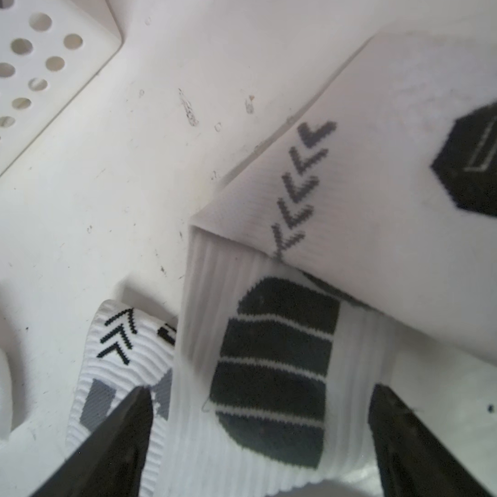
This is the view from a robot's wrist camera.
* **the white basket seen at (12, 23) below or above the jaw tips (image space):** Above
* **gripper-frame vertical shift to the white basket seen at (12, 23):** 101 millimeters up
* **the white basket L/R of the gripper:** Left
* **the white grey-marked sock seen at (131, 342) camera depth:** 141 millimeters
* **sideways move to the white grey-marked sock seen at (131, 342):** 60 millimeters left
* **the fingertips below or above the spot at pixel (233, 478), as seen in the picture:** Above
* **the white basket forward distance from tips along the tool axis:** 86 millimeters
